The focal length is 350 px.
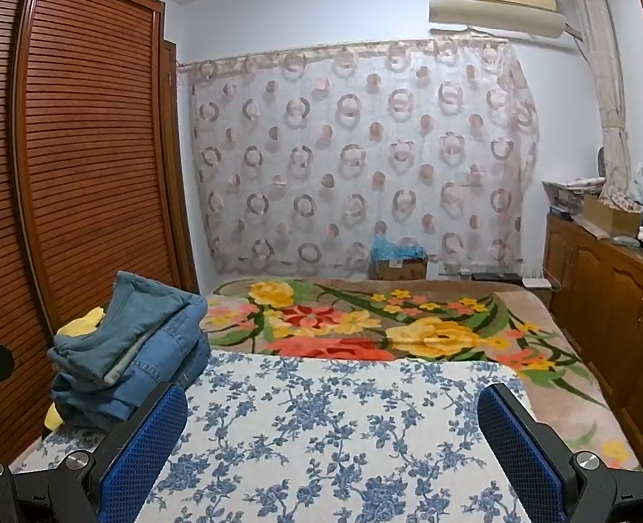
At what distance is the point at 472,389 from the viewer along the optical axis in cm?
45.9

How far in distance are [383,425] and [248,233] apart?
92.02 inches

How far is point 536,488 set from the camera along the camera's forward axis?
2.55 inches

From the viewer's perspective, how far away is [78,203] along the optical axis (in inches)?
42.18

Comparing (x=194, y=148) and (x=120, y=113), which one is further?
(x=194, y=148)

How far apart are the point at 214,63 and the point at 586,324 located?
9.963 ft

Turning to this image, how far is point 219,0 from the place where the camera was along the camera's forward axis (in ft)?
7.330

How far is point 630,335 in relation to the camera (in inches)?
43.56

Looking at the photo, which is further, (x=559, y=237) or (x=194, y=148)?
(x=194, y=148)

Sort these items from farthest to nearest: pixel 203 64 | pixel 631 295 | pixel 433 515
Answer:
pixel 203 64 > pixel 631 295 > pixel 433 515

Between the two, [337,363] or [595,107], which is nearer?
[337,363]

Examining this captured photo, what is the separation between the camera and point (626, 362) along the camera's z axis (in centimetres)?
110.2

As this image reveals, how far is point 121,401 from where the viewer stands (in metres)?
0.478

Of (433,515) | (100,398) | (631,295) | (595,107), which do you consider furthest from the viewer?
(595,107)

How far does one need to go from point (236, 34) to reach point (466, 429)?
2.848 metres

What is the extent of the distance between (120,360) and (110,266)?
0.924m

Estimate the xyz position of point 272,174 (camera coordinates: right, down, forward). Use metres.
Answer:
(-0.348, -0.621, 2.474)

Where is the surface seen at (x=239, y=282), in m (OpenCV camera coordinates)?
(-0.401, 0.098, 1.716)

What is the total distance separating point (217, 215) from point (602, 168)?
9.187 ft

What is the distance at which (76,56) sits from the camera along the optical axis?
932 mm

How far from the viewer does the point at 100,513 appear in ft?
0.175

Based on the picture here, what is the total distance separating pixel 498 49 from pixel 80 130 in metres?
2.404

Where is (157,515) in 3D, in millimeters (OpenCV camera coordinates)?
(-178, 265, 279)
